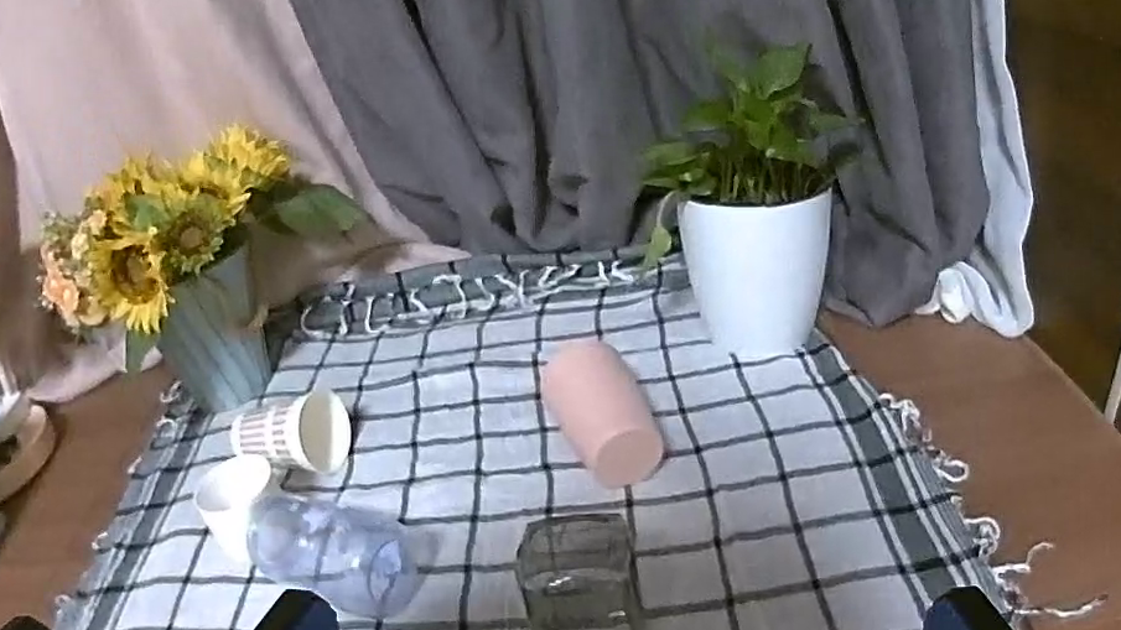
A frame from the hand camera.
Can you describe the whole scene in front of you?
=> I see a table covered with a white and dark checked cloth with fringed edges, with several cups and clear containers on it. A vase of sunflowers stands on the left and a leafy green plant in a white pot stands on the right. Pink and grey curtains or drapes hang behind them.
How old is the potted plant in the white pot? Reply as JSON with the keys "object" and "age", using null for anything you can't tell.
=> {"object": "potted plant in the white pot", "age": null}
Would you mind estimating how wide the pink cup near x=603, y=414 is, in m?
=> 0.069 m
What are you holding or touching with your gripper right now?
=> Nothing that I can see.
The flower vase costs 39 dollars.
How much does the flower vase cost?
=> 39 dollars
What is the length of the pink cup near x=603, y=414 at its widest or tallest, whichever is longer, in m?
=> 0.133 m
